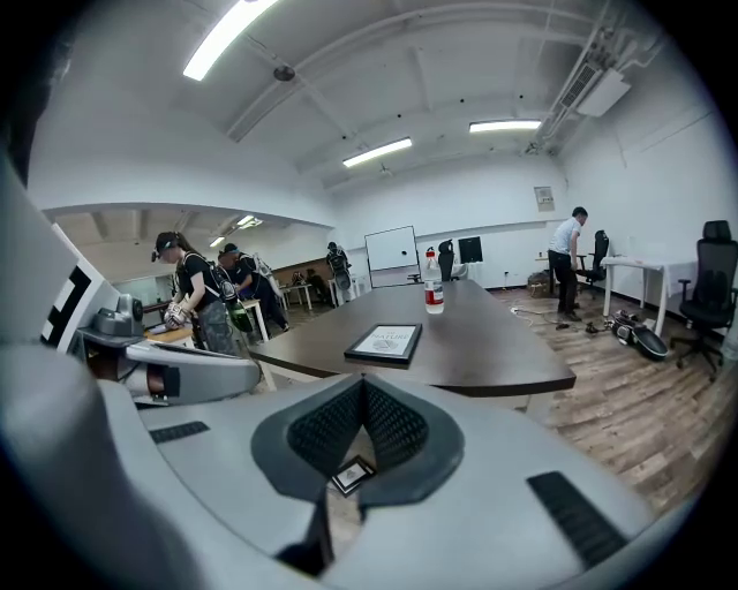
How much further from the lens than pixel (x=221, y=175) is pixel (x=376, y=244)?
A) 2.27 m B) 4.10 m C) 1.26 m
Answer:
A
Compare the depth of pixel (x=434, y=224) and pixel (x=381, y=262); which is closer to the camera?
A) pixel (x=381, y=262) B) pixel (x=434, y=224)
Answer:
B
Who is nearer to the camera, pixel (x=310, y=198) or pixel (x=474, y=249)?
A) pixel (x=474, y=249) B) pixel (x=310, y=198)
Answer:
A
